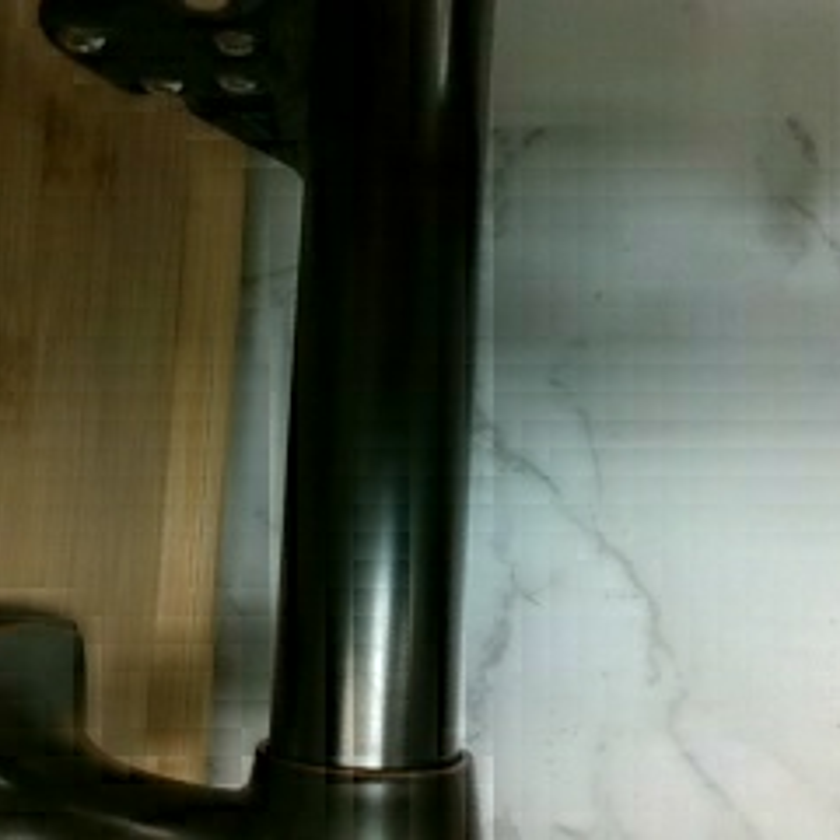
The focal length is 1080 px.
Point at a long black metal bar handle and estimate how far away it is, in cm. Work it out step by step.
Pixel: (365, 712)
Endpoints: (296, 379), (471, 386)
Apparent span = sqrt((471 - 296)**2 + (386 - 379)**2) = 175 px
Real span ~ 2.0 cm
Distance = focal length * real span / apparent span = 1080 * 2.0 / 175 = 12.3 cm
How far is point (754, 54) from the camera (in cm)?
20.7
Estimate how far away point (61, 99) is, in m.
0.15
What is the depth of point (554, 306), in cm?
20.9
